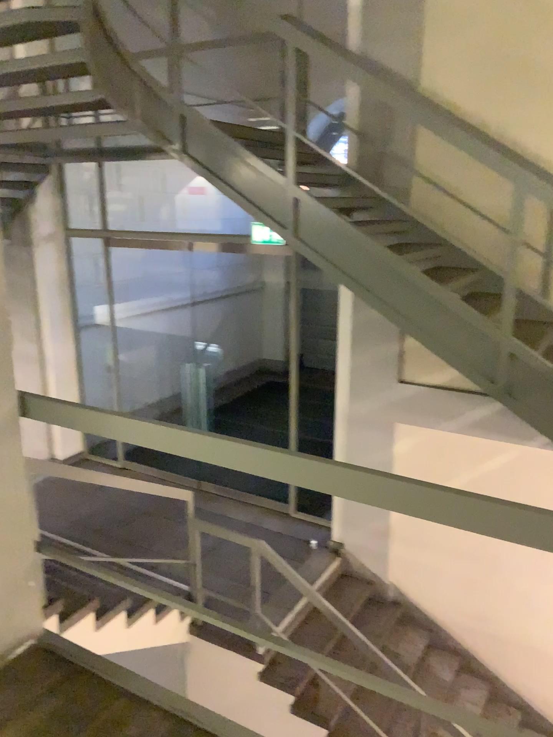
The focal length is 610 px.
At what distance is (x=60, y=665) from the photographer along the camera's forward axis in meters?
2.05

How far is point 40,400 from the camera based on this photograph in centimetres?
194

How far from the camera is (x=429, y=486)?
53.5 inches

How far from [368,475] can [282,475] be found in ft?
0.74

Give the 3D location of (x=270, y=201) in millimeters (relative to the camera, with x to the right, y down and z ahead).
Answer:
(-28, -977, 3764)

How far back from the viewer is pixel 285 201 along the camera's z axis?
3688mm

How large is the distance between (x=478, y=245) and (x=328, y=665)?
373cm

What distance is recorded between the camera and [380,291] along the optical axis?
3559 mm

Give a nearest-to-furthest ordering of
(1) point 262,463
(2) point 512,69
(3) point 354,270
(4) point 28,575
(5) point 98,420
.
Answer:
(1) point 262,463 → (5) point 98,420 → (4) point 28,575 → (3) point 354,270 → (2) point 512,69

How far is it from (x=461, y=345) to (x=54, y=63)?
118 inches

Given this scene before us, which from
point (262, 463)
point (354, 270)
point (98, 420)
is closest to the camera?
point (262, 463)

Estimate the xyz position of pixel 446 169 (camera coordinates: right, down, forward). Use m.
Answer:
(1.30, -1.45, 4.67)

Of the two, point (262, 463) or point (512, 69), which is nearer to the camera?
point (262, 463)

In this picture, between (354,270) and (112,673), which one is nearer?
(112,673)

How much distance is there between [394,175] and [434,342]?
2.01 m

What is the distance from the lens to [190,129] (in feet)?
12.8

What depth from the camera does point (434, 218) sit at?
484 cm

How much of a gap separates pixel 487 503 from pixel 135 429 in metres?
1.02

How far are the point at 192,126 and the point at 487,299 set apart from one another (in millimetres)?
2311

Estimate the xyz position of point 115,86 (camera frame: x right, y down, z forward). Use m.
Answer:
(-1.03, -1.77, 3.94)

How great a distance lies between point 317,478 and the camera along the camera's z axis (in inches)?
57.7

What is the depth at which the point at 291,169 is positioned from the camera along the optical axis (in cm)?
363
